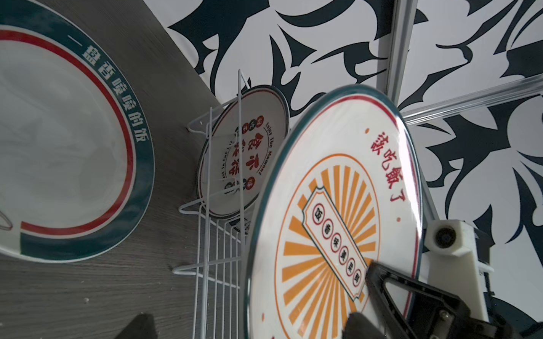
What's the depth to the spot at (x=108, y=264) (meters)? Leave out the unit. 0.231
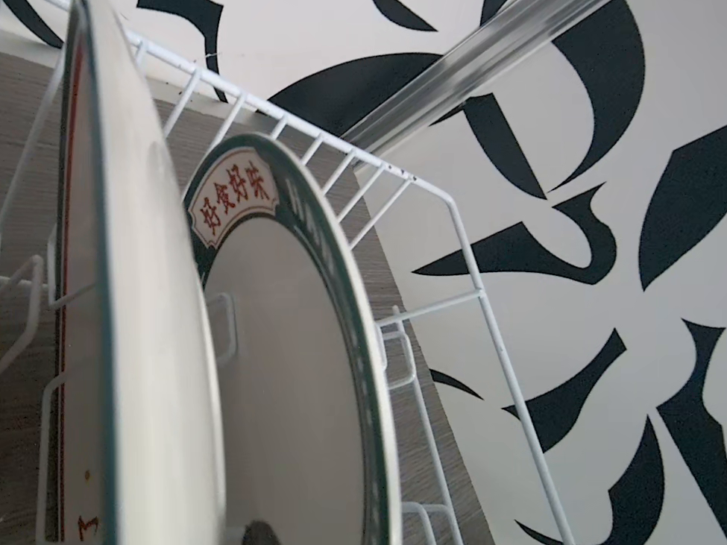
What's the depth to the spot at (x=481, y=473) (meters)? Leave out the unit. 0.549
